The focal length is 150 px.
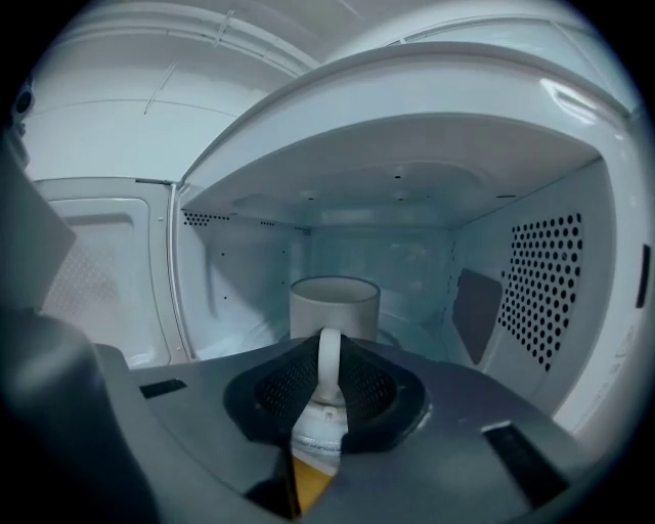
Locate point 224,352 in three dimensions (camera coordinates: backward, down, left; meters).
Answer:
(-0.159, 0.116, 0.132)

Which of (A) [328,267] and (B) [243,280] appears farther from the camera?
(A) [328,267]

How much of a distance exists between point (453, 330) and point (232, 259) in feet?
1.017

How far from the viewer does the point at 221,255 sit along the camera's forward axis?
19.0cm

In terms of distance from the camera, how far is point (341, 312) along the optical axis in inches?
4.46

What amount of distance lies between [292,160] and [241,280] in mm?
214

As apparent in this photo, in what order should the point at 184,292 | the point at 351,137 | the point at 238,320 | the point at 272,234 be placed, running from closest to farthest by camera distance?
the point at 351,137 < the point at 184,292 < the point at 238,320 < the point at 272,234

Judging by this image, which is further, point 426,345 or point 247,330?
point 247,330

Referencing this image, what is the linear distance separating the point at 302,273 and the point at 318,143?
31.6cm

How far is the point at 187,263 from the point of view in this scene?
0.141 meters

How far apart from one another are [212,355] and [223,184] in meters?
0.195

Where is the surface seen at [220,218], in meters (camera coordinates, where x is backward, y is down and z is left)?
(-0.173, -0.056, 0.139)

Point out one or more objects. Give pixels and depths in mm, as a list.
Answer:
- pale cup (335, 307): 114 mm

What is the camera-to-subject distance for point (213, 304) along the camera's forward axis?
17.7 centimetres

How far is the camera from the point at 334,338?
0.101 m

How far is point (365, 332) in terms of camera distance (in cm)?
11.8

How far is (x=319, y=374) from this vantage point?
9.5 cm

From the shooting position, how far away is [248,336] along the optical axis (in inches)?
7.87
